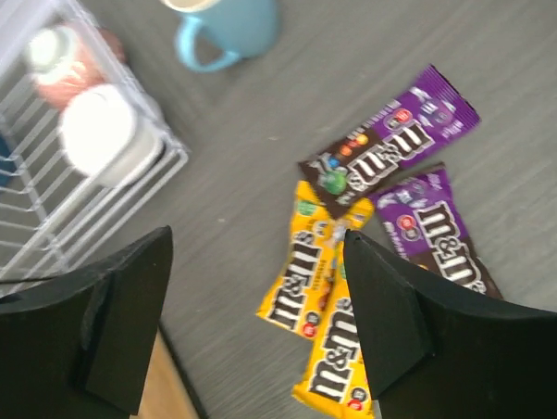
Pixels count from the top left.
**Question:** Robot self-check: advance 30 centimetres in gripper direction; still short of the mug at (228, 8)? (Y/N)
**Answer:** N

**Question:** Need the left-right offset of the mug at (228, 8) wrt the fingertips.
**Answer:** 2.5 centimetres to the left, approximately.

**Question:** From the jaws, how far left or right is the yellow bag at (294, 302)?
**Answer:** 2.9 centimetres to the right, roughly.

